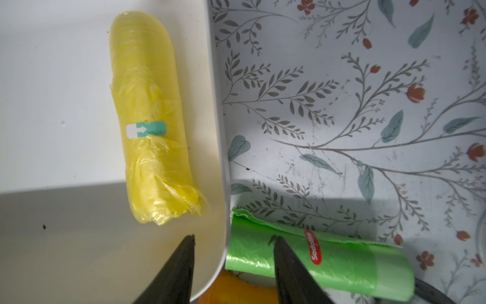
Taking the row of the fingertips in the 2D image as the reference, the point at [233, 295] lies below it.
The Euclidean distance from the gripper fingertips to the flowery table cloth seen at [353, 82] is 170 mm.
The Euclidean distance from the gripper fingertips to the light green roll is 113 mm.
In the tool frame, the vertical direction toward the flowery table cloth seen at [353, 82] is up.
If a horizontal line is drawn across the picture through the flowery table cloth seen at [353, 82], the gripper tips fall below it.
